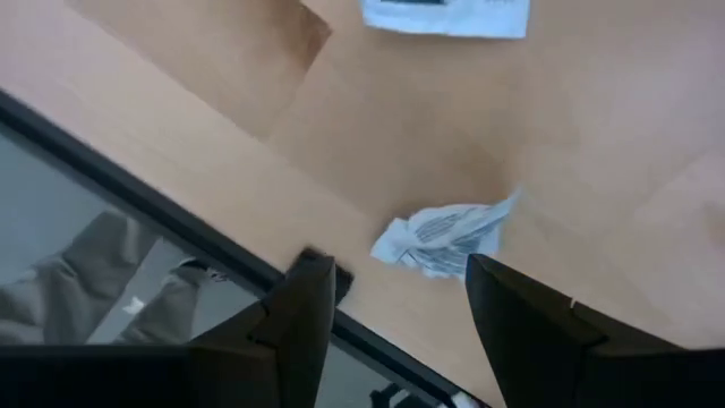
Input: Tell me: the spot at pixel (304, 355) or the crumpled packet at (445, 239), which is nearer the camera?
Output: the spot at pixel (304, 355)
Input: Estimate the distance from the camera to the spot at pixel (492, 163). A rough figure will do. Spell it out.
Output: thirteen centimetres
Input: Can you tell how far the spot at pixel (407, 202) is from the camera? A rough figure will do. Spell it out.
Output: fourteen centimetres
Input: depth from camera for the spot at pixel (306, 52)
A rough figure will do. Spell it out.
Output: twelve centimetres
